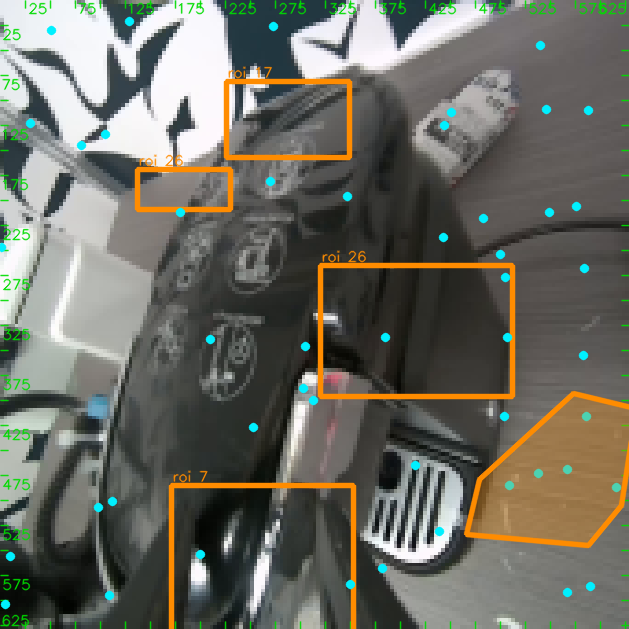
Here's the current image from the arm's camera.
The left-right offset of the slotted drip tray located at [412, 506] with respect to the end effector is 103 mm to the right.
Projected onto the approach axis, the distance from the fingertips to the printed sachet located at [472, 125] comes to 260 mm.
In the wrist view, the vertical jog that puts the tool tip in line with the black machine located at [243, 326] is 36 mm up.
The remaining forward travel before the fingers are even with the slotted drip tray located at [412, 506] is 107 mm.
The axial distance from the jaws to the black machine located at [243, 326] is 36 mm.
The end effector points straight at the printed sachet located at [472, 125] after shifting 165 mm to the right and 91 mm up.
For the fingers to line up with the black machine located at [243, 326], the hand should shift 8 mm to the left.
